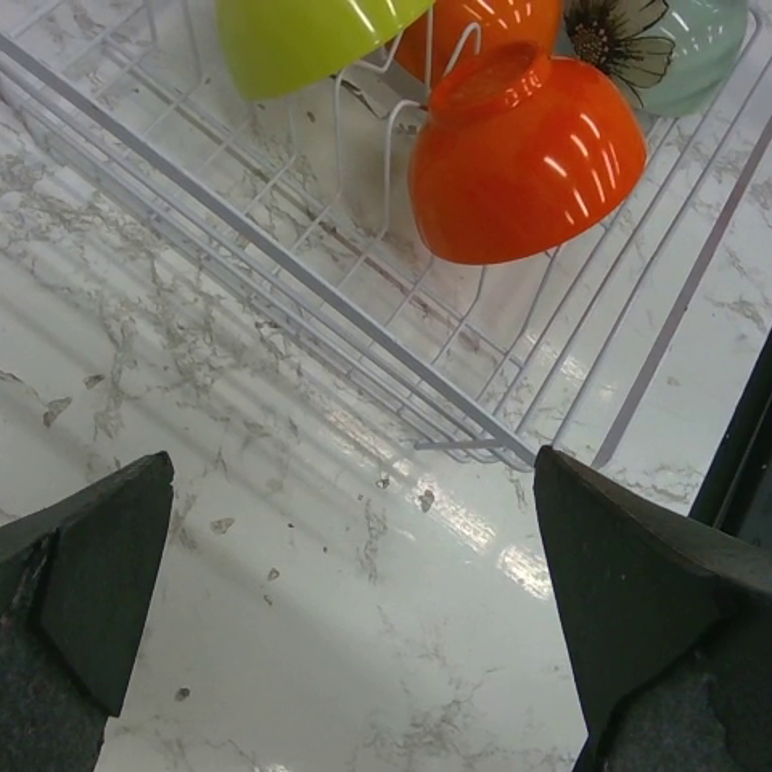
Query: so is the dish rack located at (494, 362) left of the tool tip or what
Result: No
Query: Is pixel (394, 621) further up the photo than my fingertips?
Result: No
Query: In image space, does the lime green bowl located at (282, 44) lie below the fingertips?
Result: No
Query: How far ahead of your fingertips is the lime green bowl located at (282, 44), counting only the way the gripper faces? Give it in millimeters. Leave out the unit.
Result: 191
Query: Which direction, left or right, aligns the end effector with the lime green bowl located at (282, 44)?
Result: left
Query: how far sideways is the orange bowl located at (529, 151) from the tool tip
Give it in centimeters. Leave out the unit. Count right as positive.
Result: 7.1
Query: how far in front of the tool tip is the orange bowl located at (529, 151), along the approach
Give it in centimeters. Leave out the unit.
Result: 15.3
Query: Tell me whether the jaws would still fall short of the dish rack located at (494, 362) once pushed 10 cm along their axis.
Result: Yes
